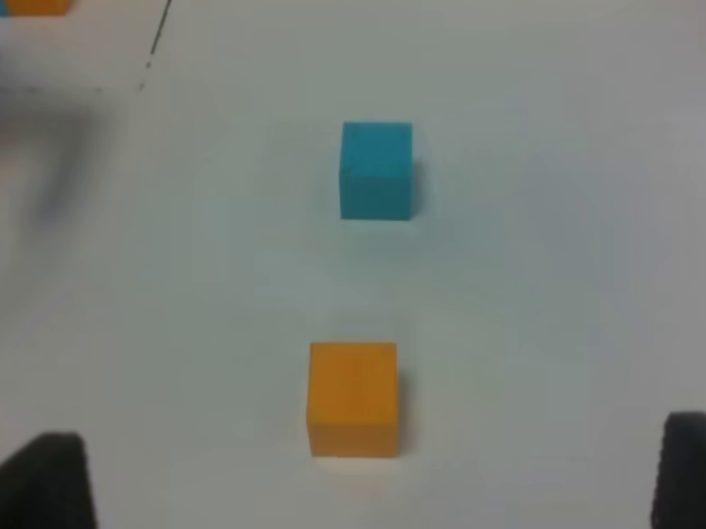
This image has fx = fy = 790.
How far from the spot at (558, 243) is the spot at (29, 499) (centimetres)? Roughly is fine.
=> 34 cm
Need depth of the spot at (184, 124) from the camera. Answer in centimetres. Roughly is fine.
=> 45 cm
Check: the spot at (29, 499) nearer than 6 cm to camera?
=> no
